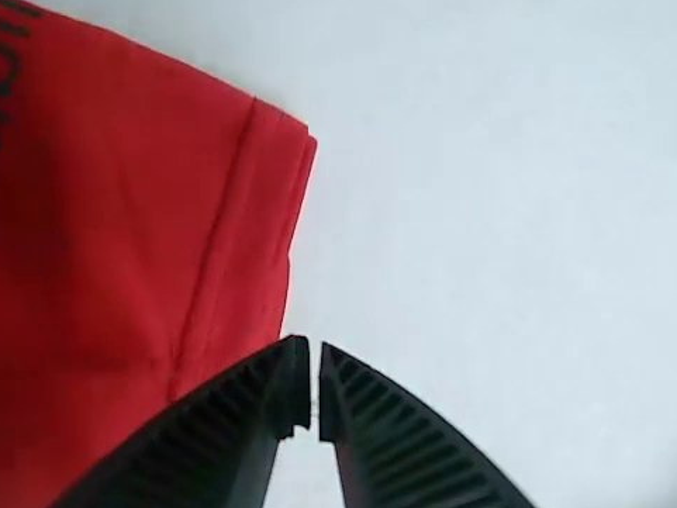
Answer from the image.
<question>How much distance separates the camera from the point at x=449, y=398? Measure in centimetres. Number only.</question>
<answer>20.6</answer>
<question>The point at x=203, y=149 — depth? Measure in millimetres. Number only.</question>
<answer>184</answer>
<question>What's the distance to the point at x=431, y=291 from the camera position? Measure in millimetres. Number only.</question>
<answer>207</answer>
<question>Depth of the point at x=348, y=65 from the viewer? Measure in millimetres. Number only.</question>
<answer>207</answer>
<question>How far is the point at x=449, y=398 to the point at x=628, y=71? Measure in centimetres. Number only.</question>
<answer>13.3</answer>
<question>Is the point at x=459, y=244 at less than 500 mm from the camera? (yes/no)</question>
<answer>yes</answer>
